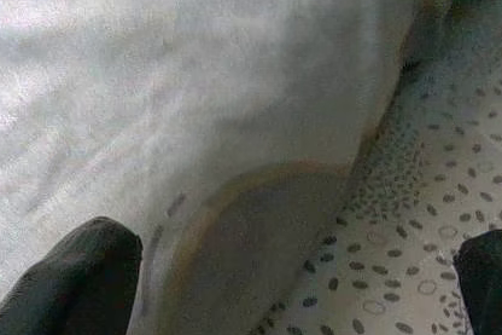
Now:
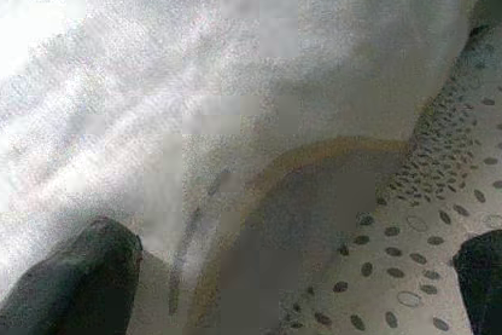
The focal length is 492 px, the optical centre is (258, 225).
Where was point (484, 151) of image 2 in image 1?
[433, 170]
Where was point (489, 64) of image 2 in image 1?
[432, 93]
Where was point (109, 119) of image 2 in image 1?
[82, 159]
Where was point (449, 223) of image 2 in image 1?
[406, 236]
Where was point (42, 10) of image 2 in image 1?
[25, 78]
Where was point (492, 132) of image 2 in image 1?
[439, 152]
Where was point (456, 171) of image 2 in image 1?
[409, 189]
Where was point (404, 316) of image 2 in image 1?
[370, 323]
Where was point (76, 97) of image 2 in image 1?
[55, 144]
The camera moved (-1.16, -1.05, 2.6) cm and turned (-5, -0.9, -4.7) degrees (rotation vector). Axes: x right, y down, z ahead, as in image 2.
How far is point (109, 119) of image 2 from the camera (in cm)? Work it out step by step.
Same point in image 1: (82, 159)
Lens distortion: small
With the camera's turn undone = (82, 159) rotated by (5, 0.9, 4.7) degrees = (96, 101)
Disparity in y = 101 - 119 = -18 px
Pixels from centre = 101 - 225 = -124 px
Depth = (focal length * move down - pixels from centre * move ahead) / disparity = (492 * (-1.05) - (-124) * 2.6) / (-18) = (-516.6 - (-322.4)) / (-18) = -194.2 / (-18) = 10.8 cm
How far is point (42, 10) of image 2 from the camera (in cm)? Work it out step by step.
Same point in image 1: (25, 78)
Lens distortion: small
With the camera's turn undone = (25, 78) rotated by (5, 0.9, 4.7) degrees = (42, 12)
Disparity in y = 12 - 10 = 2 px, too small to triangulate
Estimated depth: about 11.2 cm
